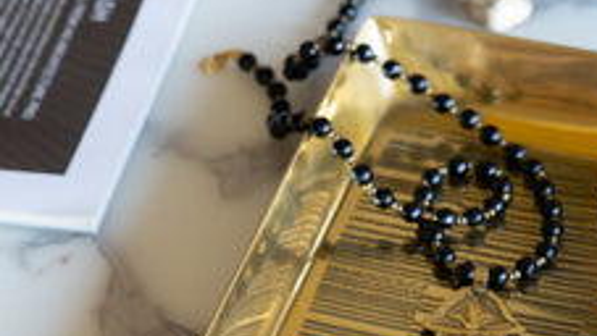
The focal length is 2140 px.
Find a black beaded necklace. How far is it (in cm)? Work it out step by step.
Location: (419, 211)
Endpoints: (314, 38), (519, 332)
Apparent size = sqrt((519 - 314)^2 + (332 - 38)^2) = 358 px
Physical size ≈ 10.5 cm
Distance = focal length * physical size / apparent size = 2140 * 10.5 / 358 = 62.8 cm
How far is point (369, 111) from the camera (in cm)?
66.8
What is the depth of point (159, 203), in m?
0.653
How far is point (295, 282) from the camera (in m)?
0.622
